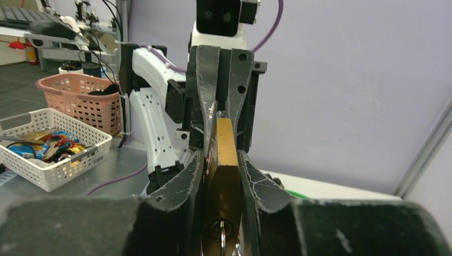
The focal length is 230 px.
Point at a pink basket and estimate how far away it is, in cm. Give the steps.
Location: (72, 96)
Opposite edges: (44, 78), (120, 112)
Apparent size = sqrt((120 - 44)^2 + (112 - 78)^2) = 83 px
True size: about 29.2 cm
Distance = focal length * true size / apparent size = 230 * 29.2 / 83 = 80.9 cm
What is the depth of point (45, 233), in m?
0.032
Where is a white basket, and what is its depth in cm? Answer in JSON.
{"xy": [49, 177], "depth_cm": 55.9}
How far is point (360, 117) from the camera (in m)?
0.735
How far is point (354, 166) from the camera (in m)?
0.814
